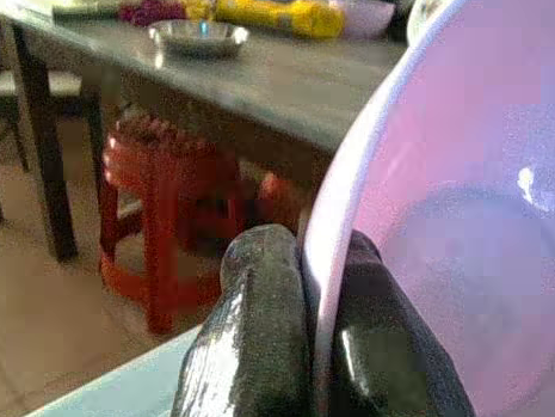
Checking: how far is pixel (522, 398) from my camera right now? No need to be exact.
Answer: 6 in
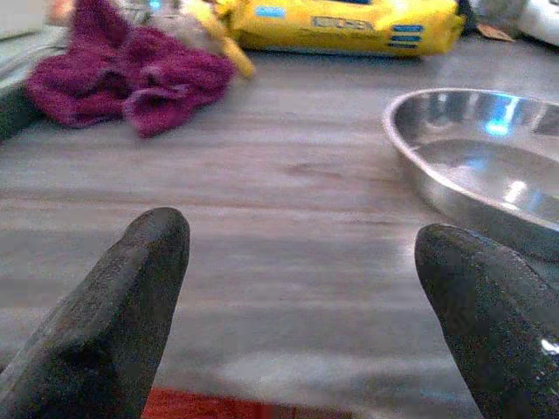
Checking: how far is pixel (5, 174) from my camera right now? No need to be exact.
Answer: 7 in
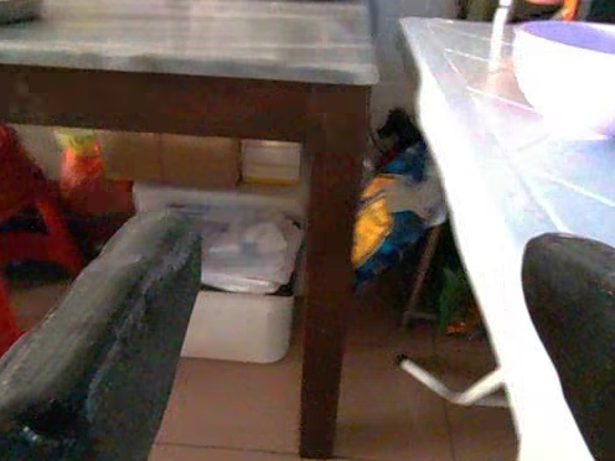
Checking: how far is pixel (293, 186) from my camera right now? No need to be exact.
Answer: 45 in
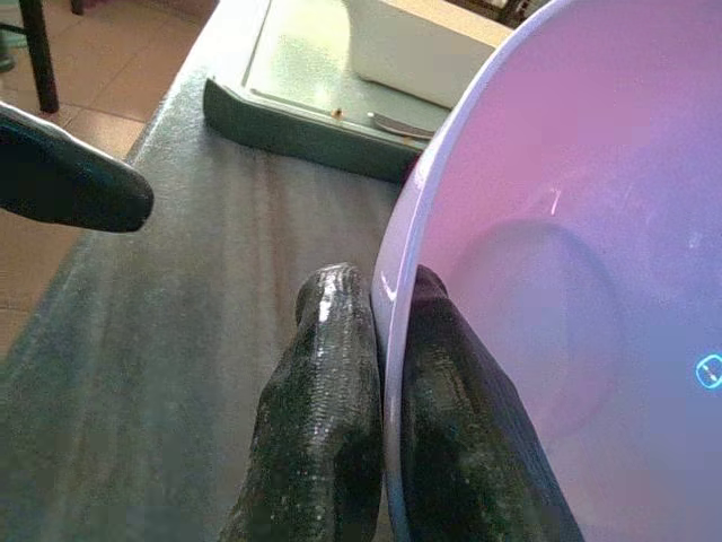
Checking: how far is pixel (602, 442) from my camera right now? No need to be exact.
Answer: 5 in
